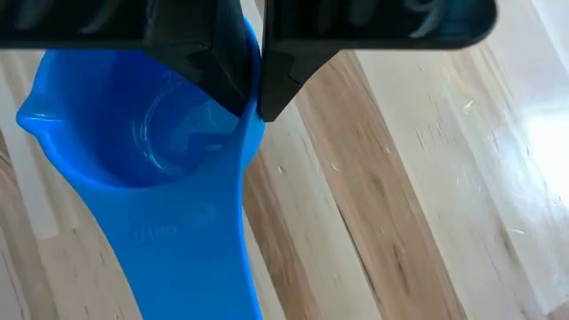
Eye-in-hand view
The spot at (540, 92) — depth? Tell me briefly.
The spot at (540, 92) is at a depth of 17.9 cm.
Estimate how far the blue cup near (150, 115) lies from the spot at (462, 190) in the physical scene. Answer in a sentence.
In the real scene, the spot at (462, 190) and the blue cup near (150, 115) are separated by 16.8 cm, point to point.
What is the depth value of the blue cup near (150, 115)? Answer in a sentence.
The blue cup near (150, 115) is at a depth of 12.9 cm.
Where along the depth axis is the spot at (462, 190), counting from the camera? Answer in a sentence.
The z-distance from the camera to the spot at (462, 190) is 16.1 cm.
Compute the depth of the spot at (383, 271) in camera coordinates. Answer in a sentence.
The range from the camera to the spot at (383, 271) is 14.7 cm.
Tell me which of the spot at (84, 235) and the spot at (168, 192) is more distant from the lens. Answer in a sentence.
Of the spot at (84, 235) and the spot at (168, 192), the one farther from the camera is the spot at (84, 235).
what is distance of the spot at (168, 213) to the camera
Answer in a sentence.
The range from the camera to the spot at (168, 213) is 9.0 cm.
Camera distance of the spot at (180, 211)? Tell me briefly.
The spot at (180, 211) sits 9.0 cm from the camera.
